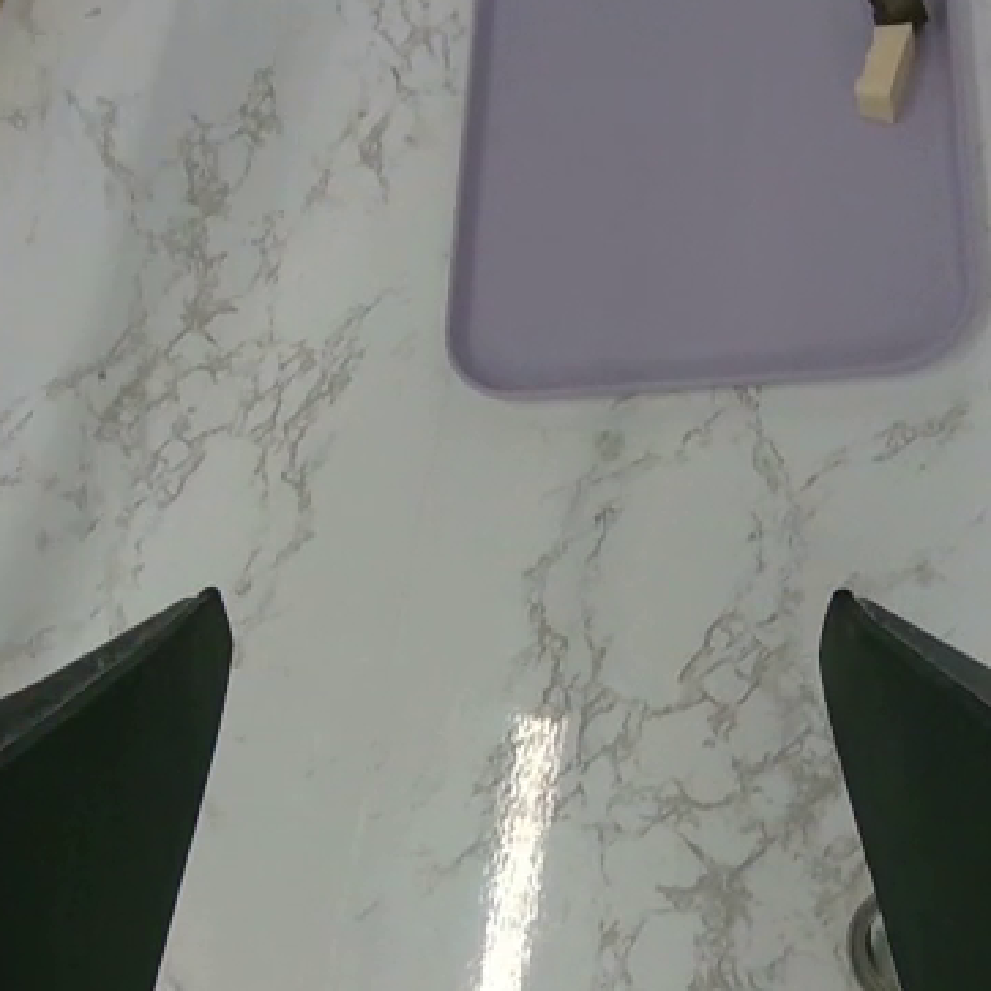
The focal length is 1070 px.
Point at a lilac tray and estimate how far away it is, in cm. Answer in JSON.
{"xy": [702, 173], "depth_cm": 47.1}
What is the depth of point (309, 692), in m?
0.46
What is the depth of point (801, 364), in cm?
43.0
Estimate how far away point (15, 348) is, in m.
0.58
